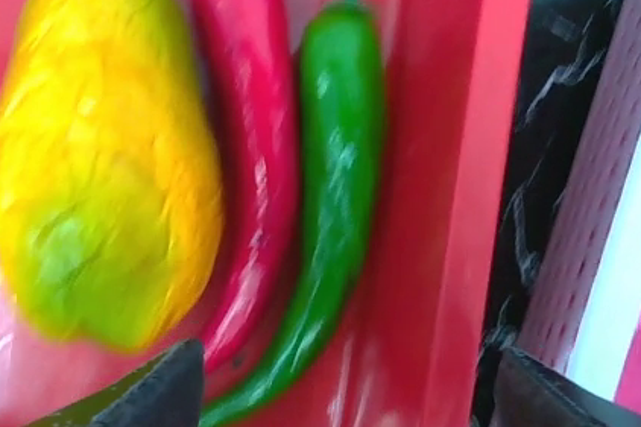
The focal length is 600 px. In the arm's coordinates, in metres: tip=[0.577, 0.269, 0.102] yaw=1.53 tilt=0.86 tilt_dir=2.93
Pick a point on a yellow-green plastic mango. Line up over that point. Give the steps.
Yellow-green plastic mango: at (102, 224)
Spot straight below the gripper: (314, 333)
Error right in the picture ≈ -0.059 m
Error up in the picture ≈ 0.035 m
Picture right, in the arm's axes = (cos(yaw), sin(yaw)) = (cos(1.53), sin(1.53)) = (0.041, 0.999)
Picture up, in the arm's axes = (-sin(yaw), cos(yaw)) = (-0.999, 0.041)
Move = error right * picture right + error up * picture up = -0.059 * (0.041, 0.999) + 0.035 * (-0.999, 0.041) = (-0.037, -0.058) m
Target = tip + move = (0.577, 0.269) + (-0.037, -0.058) = (0.540, 0.211) m
Distance to move = sqrt((-0.037)^2 + (-0.058)^2) = 0.069 m
Lined up before moving (within 0.02 m)? 0.069 >= 0.02, so no
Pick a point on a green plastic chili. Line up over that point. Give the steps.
Green plastic chili: at (330, 167)
Spot straight below the gripper: (314, 333)
Error right in the picture ≈ 0.004 m
Error up in the picture ≈ 0.055 m
Picture right, in the arm's axes = (cos(yaw), sin(yaw)) = (cos(1.53), sin(1.53)) = (0.041, 0.999)
Picture up, in the arm's axes = (-sin(yaw), cos(yaw)) = (-0.999, 0.041)
Move = error right * picture right + error up * picture up = 0.004 * (0.041, 0.999) + 0.055 * (-0.999, 0.041) = (-0.055, 0.006) m
Target = tip + move = (0.577, 0.269) + (-0.055, 0.006) = (0.522, 0.275) m
Distance to move = sqrt((-0.055)^2 + 0.006^2) = 0.055 m
Lined up before moving (within 0.02 m)? 0.055 >= 0.02, so no
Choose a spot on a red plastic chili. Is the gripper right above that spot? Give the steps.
Red plastic chili: at (248, 139)
Spot straight below the gripper: (314, 333)
Error right in the picture ≈ -0.022 m
Error up in the picture ≈ 0.064 m
Picture right, in the arm's axes = (cos(yaw), sin(yaw)) = (cos(1.53), sin(1.53)) = (0.041, 0.999)
Picture up, in the arm's axes = (-sin(yaw), cos(yaw)) = (-0.999, 0.041)
Move = error right * picture right + error up * picture up = -0.022 * (0.041, 0.999) + 0.064 * (-0.999, 0.041) = (-0.065, -0.019) m
Target = tip + move = (0.577, 0.269) + (-0.065, -0.019) = (0.512, 0.250) m
Distance to move = sqrt((-0.065)^2 + (-0.019)^2) = 0.068 m
Lined up (within 0.02 m)? 0.068 >= 0.02, so no
